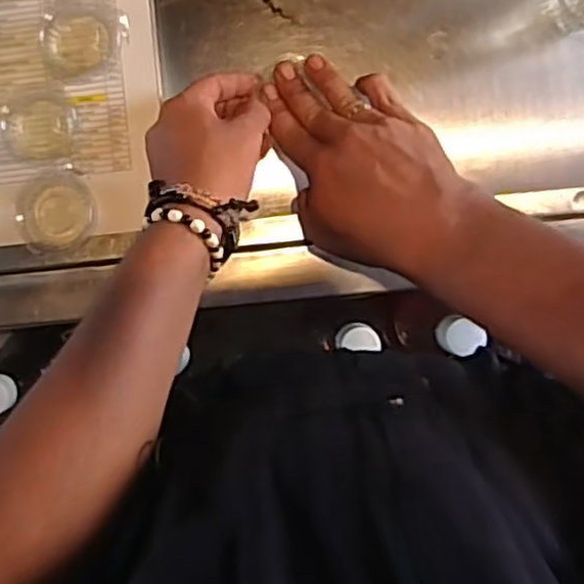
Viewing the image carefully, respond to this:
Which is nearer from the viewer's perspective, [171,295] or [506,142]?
[171,295]

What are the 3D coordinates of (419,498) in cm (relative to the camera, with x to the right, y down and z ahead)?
(4.5, 7.5, 28.1)

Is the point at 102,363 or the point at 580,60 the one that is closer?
the point at 102,363

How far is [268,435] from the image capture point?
0.343 meters

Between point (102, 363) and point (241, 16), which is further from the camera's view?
point (241, 16)

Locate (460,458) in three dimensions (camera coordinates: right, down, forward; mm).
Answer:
(68, 69, 320)

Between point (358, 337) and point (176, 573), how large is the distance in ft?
1.008

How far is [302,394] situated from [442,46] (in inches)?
11.73

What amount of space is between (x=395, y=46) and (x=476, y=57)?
58mm

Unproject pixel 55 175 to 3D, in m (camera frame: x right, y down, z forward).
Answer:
(-0.171, -0.084, 0.489)

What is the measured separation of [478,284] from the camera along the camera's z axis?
1.324ft

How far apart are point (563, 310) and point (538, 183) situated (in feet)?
0.634

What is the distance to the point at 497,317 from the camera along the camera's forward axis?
1.311 feet

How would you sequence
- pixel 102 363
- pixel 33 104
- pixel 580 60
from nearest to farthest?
pixel 102 363 < pixel 33 104 < pixel 580 60

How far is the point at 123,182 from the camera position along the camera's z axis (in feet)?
1.669

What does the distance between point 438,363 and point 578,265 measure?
132 mm

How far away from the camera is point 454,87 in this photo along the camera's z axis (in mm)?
538

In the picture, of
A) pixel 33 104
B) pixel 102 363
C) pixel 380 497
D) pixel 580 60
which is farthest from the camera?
pixel 580 60

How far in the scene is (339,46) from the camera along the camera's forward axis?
532 mm

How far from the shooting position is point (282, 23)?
0.529 meters

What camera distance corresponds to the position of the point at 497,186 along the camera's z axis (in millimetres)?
546

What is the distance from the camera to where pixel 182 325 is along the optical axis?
1.343 ft

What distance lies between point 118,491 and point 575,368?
23.0 cm
